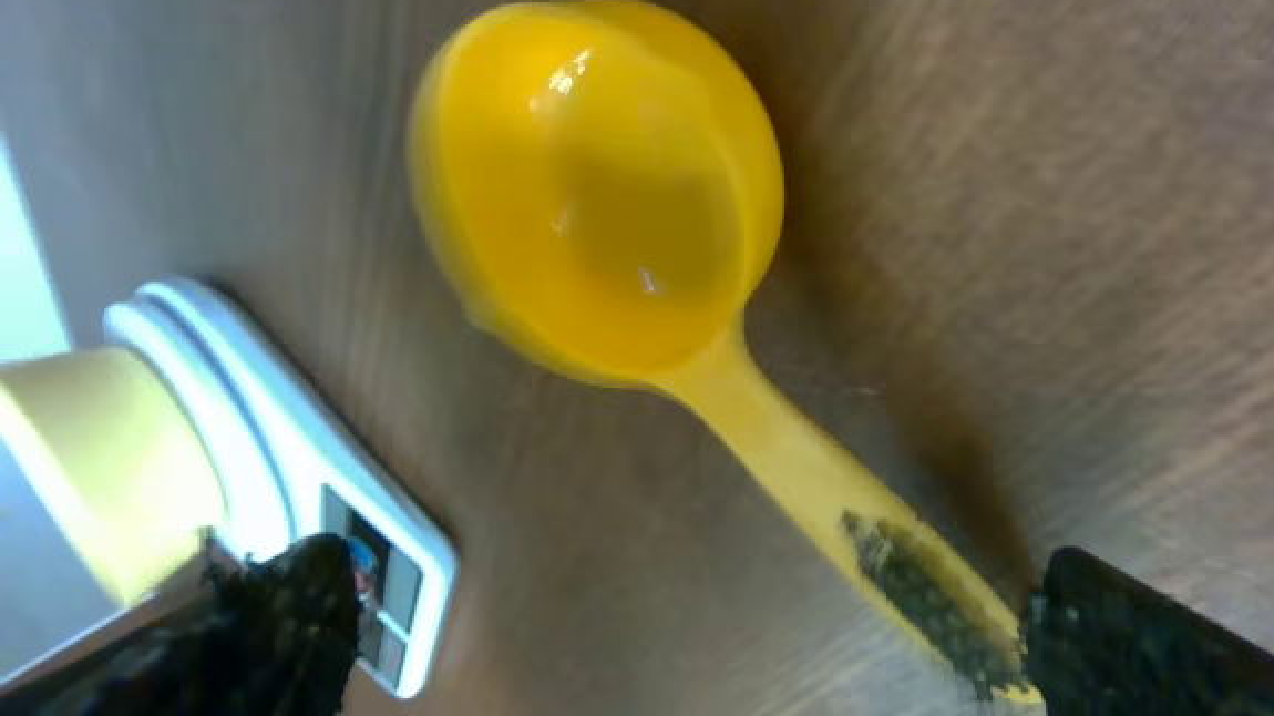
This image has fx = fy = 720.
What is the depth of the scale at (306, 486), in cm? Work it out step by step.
True size ≈ 20.8 cm
Opposite edges: (120, 303), (435, 652)
Apparent size = √((435 - 120)² + (652 - 303)²) = 470 px
Depth = focal length · true size / apparent size = 720 · 20.8 / 470 = 31.9 cm
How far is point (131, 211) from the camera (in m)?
0.378
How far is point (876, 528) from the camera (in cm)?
12.2
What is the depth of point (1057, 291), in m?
0.109
